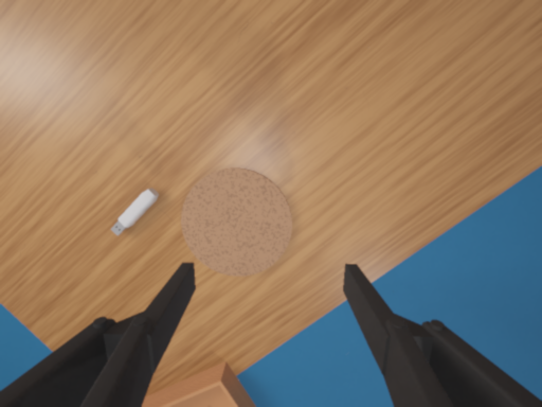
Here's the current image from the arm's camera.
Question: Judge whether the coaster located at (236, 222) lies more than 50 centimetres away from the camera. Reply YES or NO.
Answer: NO.

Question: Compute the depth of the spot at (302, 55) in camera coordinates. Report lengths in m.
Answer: About 0.202 metres.

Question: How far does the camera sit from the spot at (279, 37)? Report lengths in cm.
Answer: About 20.0 centimetres.

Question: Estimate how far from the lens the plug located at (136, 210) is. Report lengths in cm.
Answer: About 22.4 centimetres.

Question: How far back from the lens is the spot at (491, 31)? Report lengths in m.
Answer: About 0.191 metres.

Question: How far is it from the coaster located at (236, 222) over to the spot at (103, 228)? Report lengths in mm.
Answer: About 121 millimetres.

